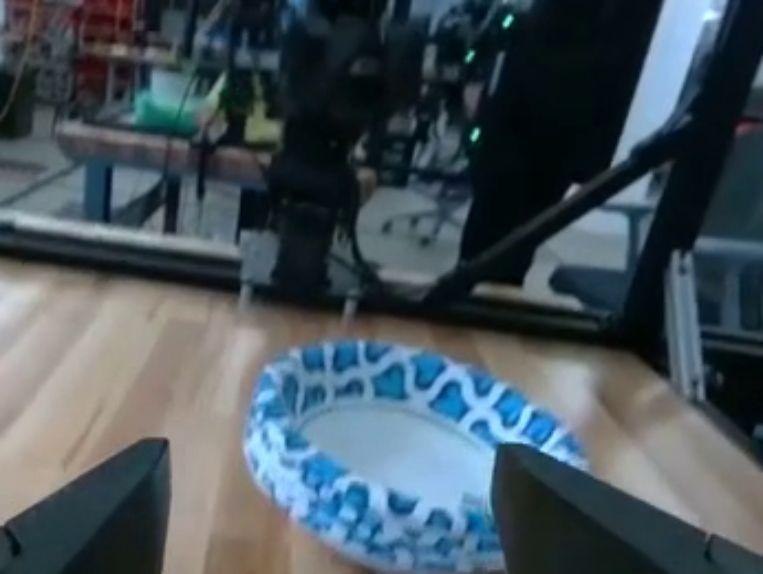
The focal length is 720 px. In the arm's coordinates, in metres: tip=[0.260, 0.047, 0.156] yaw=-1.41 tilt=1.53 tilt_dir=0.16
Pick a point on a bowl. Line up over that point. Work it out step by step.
Bowl: at (380, 420)
Spot straight below the gripper: below the image
Offset right in the image ≈ 0.072 m
Offset up in the image ≈ 0.307 m
Image right, in the arm's axes = (cos(yaw), sin(yaw)) = (cos(-1.41), sin(-1.41)) = (0.160, -0.987)
Image up, in the arm's axes = (-sin(yaw), cos(yaw)) = (0.987, 0.160)
Move = offset right × image right + offset up × image up = 0.072 × (0.160, -0.987) + 0.307 × (0.987, 0.160) = (0.315, -0.022) m
New position = tip + move = (0.260, 0.047) + (0.315, -0.022) = (0.575, 0.025) m
Length of the move = √(0.315² + (-0.022)²) = 0.316 m
Lined up already (within 0.02 m)? 0.316 ≥ 0.02, so no
